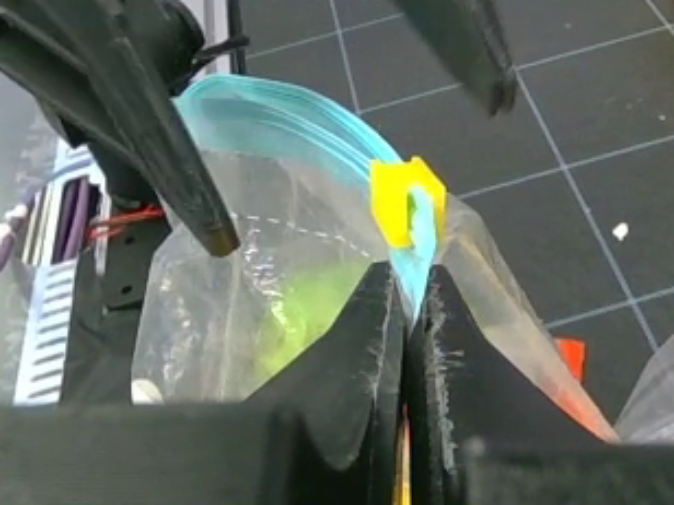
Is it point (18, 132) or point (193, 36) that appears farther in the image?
point (18, 132)

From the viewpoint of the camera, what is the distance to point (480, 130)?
0.523 metres

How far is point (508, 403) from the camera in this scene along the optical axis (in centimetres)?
8.6

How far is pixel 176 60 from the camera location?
466mm

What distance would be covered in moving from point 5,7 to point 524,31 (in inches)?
18.59

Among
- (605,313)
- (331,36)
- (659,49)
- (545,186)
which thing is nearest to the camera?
(605,313)

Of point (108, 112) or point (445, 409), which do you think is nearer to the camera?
point (445, 409)

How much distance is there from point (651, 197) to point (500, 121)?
0.370ft

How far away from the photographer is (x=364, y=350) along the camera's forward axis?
0.101 meters

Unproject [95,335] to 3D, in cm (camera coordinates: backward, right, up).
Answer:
(-48.4, -13.0, -4.4)

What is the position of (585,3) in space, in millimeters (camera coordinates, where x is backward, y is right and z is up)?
(-583, 177, 177)

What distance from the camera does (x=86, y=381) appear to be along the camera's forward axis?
46.3 cm

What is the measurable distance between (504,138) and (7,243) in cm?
31.1

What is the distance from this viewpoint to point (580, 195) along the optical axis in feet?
1.524

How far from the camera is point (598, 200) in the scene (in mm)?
459

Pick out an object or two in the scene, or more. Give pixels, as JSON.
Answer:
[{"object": "bag", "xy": [246, 296]}, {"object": "slider", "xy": [410, 204]}]

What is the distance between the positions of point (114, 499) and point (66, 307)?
496 millimetres

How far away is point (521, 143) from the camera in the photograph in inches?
19.90
